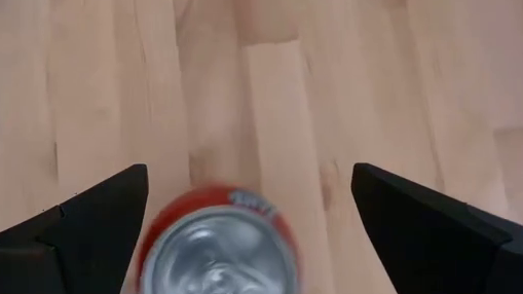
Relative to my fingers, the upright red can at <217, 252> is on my left.
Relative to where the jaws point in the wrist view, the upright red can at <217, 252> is 1 inch down.
